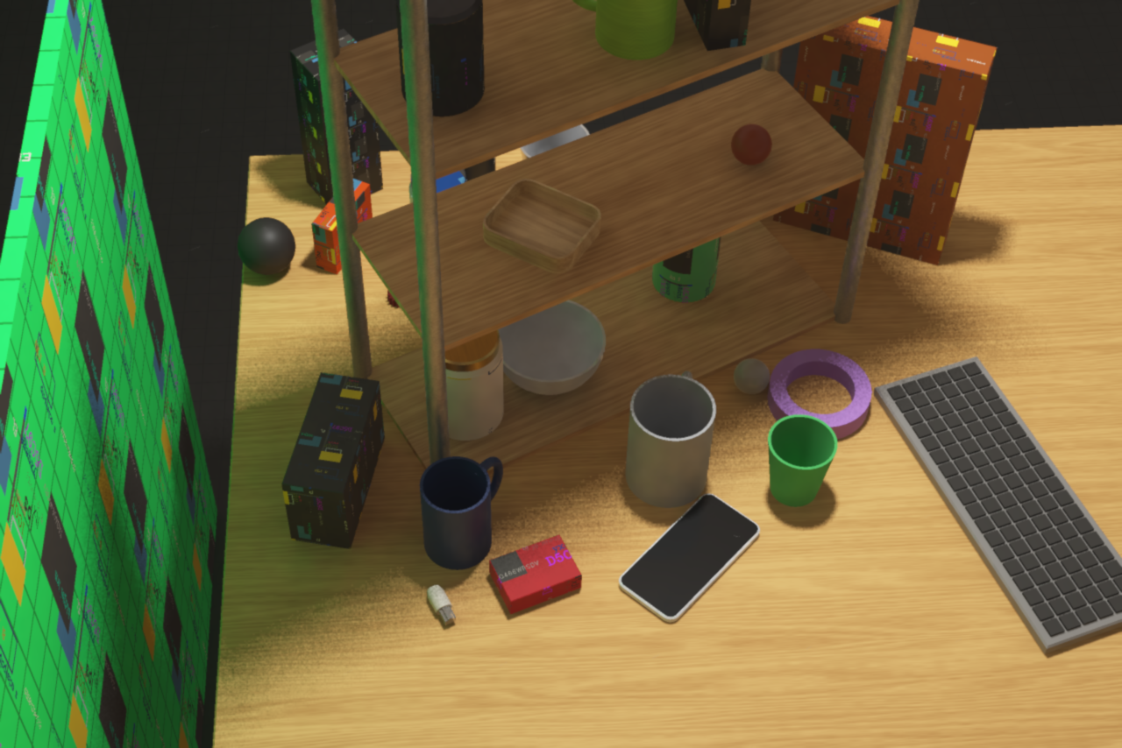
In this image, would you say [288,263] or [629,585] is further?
[288,263]

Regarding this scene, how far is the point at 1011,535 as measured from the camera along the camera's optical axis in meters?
1.82

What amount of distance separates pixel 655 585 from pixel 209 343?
55.90 inches

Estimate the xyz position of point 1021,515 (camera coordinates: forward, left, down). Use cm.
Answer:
(183.4, -48.0, 14.7)

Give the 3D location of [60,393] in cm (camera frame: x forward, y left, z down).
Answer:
(171.3, 48.8, 1.9)

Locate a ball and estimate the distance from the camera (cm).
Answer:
[751,376], 192.7 cm

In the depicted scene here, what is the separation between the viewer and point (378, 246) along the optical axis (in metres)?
1.77

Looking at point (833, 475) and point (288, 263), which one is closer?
point (833, 475)

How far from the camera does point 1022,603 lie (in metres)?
1.77

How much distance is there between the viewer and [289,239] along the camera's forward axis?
202.8cm

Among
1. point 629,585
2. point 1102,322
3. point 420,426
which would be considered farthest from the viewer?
point 1102,322

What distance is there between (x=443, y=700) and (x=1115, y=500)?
0.74 meters

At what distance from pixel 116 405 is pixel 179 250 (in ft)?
3.88

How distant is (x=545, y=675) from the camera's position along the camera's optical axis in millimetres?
1721

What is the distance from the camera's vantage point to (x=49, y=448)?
5.446 feet

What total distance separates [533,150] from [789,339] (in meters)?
0.40

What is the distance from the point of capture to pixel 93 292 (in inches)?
74.50

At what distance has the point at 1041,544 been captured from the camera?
1811mm
